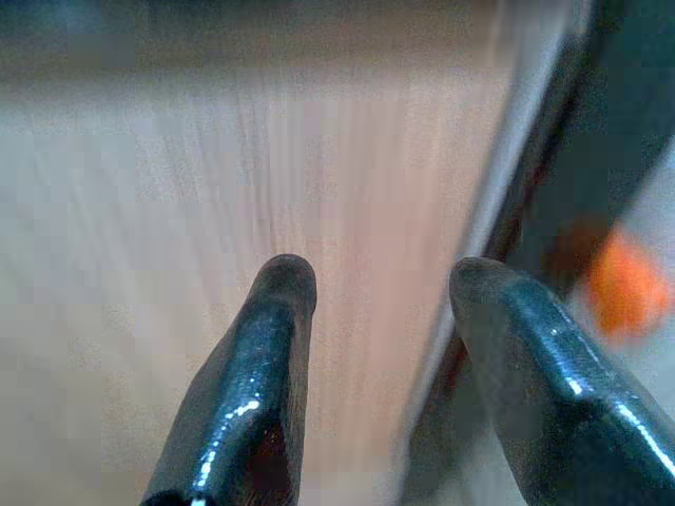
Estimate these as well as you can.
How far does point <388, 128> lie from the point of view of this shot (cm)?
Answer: around 19.5 centimeters
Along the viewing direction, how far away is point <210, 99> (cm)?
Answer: around 16.1 centimeters
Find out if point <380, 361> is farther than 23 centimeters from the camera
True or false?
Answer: true
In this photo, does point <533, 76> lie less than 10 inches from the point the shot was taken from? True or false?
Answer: true
